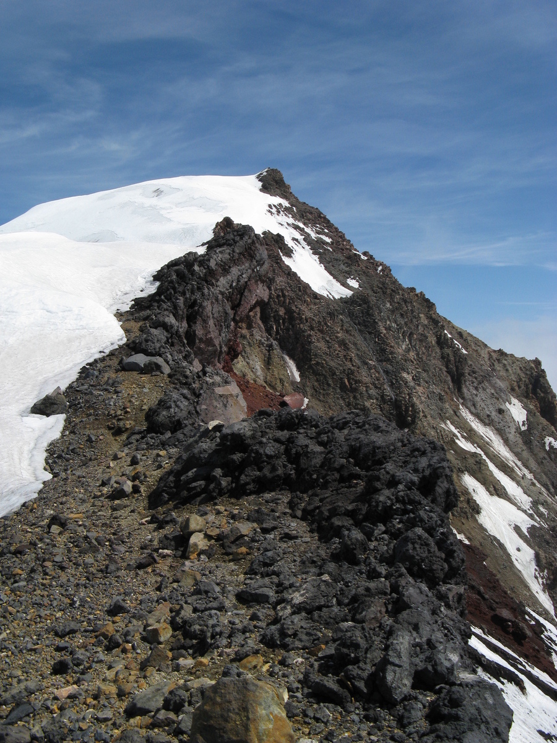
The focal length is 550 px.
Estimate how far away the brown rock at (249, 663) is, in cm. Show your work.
Edges: (239, 665), (263, 659)
Actual size: about 31.4 cm
Apparent size = sqrt((263 - 239)^2 + (665 - 659)^2) = 25 px
Distance from the camera = focal length * actual size / apparent size = 550 * 31.4 / 25 = 690.8 cm
